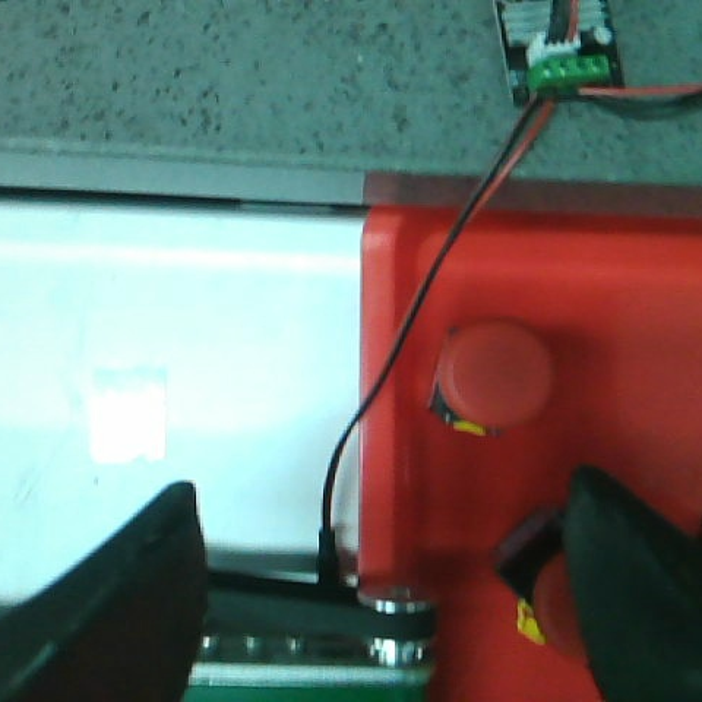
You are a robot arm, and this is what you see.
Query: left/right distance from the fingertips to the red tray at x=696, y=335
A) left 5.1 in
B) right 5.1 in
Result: B
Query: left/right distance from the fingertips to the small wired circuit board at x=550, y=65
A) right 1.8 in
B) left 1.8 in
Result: A
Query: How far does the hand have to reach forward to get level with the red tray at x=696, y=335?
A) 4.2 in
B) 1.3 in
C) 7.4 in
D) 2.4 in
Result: C
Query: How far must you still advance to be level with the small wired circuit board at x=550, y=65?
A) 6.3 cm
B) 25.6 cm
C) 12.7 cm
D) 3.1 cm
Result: C
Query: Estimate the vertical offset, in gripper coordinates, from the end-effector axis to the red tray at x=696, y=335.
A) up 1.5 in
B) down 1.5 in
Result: B
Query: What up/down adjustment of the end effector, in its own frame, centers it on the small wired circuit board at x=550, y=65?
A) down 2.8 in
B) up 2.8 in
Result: B
